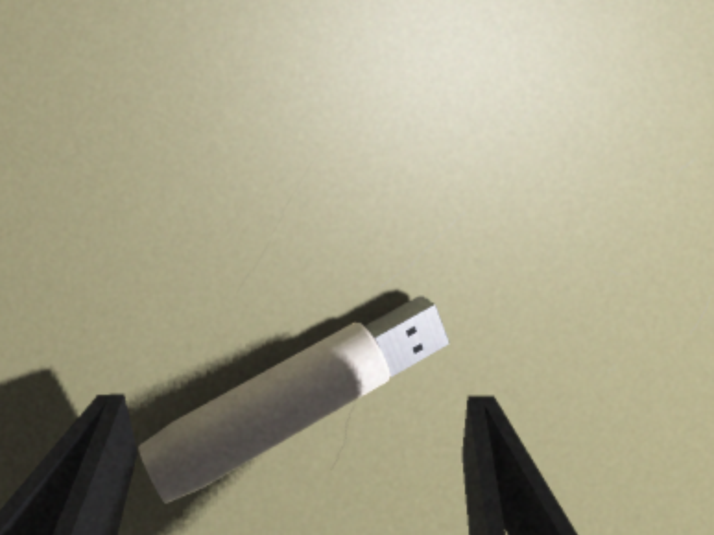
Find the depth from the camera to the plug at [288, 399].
0.136 meters

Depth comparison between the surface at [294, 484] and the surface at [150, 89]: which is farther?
the surface at [294, 484]

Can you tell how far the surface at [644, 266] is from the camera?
0.171 meters

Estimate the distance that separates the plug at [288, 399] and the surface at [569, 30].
0.080 meters

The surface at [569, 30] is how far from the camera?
0.148 meters

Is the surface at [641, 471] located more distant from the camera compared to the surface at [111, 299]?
yes

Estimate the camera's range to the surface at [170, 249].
0.133 meters

